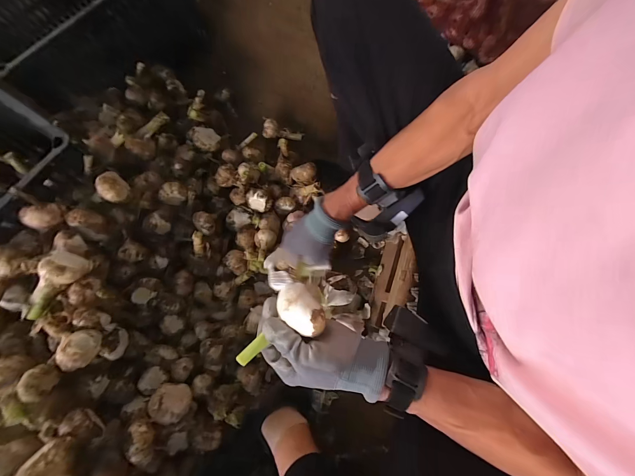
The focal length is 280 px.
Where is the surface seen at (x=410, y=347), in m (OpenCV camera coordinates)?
(0.100, 0.118, 0.297)

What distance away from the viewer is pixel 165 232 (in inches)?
21.80

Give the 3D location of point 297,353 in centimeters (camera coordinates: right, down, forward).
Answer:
(-2.0, 11.3, 26.8)

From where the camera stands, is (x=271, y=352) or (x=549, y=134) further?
(x=271, y=352)

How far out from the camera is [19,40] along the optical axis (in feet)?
2.244

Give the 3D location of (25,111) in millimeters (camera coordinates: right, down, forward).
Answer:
(-504, -218, 478)

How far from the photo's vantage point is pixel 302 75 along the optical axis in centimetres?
83.5

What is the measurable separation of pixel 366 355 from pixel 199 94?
65.7cm

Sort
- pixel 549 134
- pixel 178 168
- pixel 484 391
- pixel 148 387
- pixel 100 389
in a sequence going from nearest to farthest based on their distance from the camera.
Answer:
pixel 549 134
pixel 484 391
pixel 100 389
pixel 148 387
pixel 178 168

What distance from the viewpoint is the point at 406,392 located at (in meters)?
0.264

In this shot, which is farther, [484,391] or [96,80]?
[96,80]

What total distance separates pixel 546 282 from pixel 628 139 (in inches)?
3.33

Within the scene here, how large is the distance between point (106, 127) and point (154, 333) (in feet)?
1.447

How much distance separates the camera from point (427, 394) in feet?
0.867

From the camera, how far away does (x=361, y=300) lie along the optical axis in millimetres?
597

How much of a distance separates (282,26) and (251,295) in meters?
0.776

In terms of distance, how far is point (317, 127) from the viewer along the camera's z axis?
29.95 inches

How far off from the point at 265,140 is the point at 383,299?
0.472 meters

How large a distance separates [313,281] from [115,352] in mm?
356

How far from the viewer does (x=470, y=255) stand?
26.9 cm

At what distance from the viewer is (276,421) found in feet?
1.588

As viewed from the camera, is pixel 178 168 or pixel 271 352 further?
pixel 178 168

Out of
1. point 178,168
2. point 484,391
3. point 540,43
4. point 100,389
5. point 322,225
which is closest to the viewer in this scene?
point 540,43
